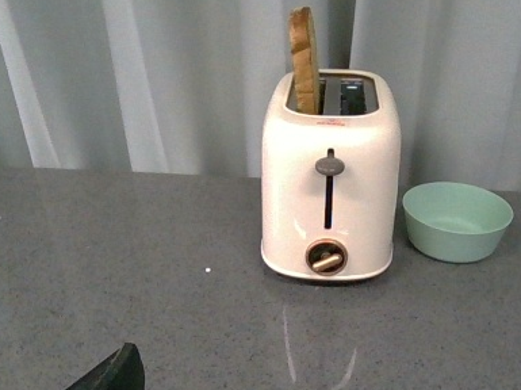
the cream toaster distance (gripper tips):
36.0 centimeters
